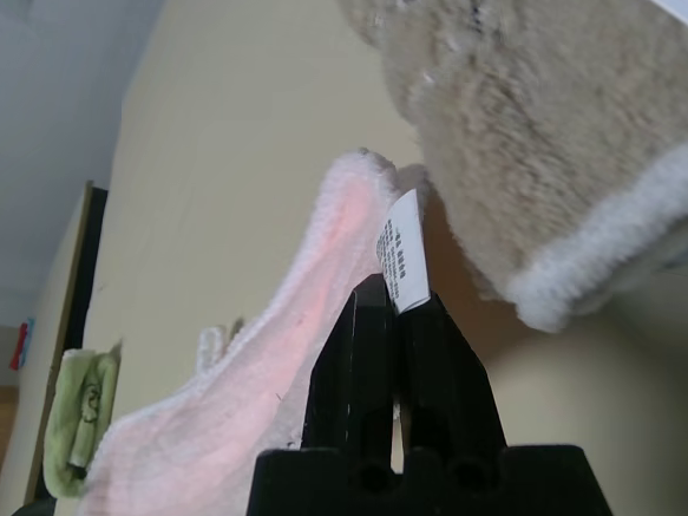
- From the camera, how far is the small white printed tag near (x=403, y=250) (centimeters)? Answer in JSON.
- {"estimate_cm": 11.8}
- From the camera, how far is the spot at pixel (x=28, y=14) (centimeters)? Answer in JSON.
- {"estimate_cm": 111.6}
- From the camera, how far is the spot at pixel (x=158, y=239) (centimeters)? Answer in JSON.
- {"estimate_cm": 58.6}
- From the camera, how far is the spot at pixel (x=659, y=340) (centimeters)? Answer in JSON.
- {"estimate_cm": 12.3}
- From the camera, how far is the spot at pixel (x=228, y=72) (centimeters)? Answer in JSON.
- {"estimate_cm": 52.0}
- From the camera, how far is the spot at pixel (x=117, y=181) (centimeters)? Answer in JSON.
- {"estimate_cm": 102.8}
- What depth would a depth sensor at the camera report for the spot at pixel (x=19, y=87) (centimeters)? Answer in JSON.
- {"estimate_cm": 129.6}
